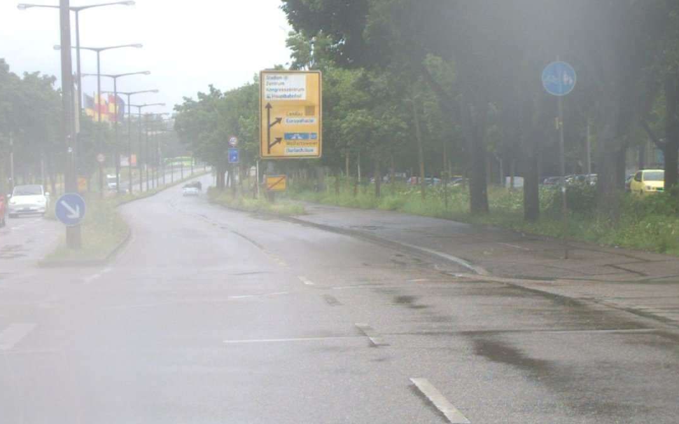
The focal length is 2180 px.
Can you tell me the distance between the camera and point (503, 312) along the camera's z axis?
23.3 meters

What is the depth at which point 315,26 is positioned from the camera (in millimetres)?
66056

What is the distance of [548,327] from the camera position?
2112 centimetres

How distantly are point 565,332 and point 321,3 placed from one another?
46.2 meters

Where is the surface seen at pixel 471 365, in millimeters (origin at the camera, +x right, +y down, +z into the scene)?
(1029, 1188, 17049)

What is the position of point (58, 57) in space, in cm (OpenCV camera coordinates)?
(-506, -277, 3914)

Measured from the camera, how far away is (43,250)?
39421 millimetres

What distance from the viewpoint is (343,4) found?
6270 centimetres

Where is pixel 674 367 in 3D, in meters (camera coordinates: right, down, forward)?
(2.59, 1.19, 16.98)

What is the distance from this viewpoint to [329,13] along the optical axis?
65.9 m

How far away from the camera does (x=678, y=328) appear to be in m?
21.0

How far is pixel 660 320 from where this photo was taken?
72.4 feet

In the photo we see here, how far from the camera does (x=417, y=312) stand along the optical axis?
23437mm
